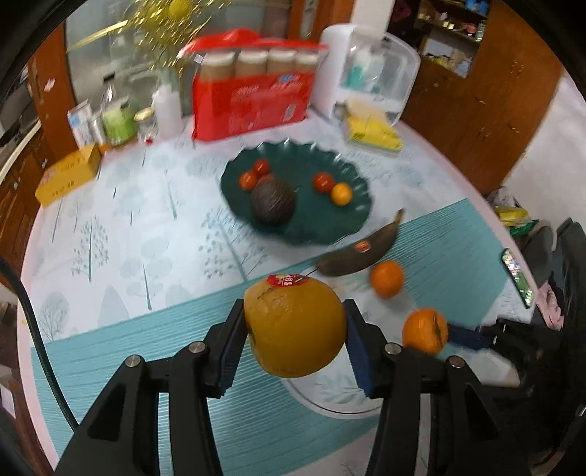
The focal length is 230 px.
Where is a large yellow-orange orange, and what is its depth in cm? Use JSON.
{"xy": [293, 325], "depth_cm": 8.8}
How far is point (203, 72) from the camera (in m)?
0.275
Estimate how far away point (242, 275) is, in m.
0.267
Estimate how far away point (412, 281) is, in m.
0.295
